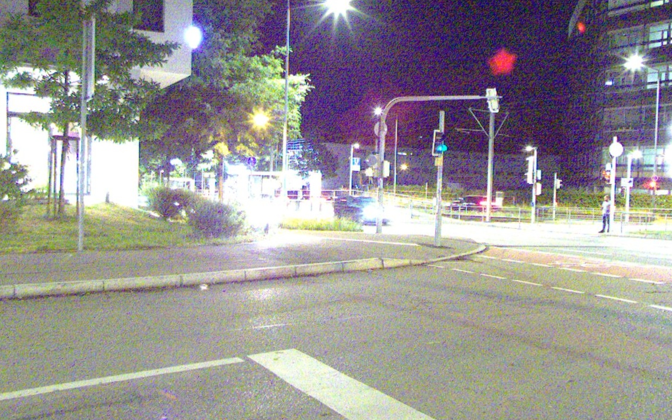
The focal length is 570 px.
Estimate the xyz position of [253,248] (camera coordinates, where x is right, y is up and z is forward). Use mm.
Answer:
(-1519, -677, 10248)

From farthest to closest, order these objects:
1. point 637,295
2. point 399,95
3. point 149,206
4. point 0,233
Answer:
point 399,95, point 149,206, point 0,233, point 637,295

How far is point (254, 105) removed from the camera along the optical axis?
96.6 ft

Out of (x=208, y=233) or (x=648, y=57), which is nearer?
(x=208, y=233)

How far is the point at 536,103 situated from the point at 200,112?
21659 mm

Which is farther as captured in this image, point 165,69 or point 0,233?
point 165,69

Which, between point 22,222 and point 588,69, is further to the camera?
point 588,69

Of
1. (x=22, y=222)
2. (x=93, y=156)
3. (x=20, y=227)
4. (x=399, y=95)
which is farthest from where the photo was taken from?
(x=399, y=95)

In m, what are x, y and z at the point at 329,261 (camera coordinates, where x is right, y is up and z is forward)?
(-0.13, -0.86, 9.92)

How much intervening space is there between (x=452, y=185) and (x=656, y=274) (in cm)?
6377

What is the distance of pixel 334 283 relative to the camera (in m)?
8.27

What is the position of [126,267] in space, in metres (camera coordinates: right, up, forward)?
(-3.00, -0.79, 7.84)

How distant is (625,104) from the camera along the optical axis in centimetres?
6146

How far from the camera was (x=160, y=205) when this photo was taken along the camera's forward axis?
1677cm

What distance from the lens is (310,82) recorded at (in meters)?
34.9

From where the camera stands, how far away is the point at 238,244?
10.8 m

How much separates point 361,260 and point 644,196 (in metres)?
51.8

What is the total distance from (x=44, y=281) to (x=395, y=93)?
18.1 meters

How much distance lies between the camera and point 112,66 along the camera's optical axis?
42.0 feet

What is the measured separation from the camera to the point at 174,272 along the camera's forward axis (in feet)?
25.6

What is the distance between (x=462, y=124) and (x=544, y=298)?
31983 mm

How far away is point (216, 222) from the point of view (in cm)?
1202

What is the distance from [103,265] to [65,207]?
796 cm
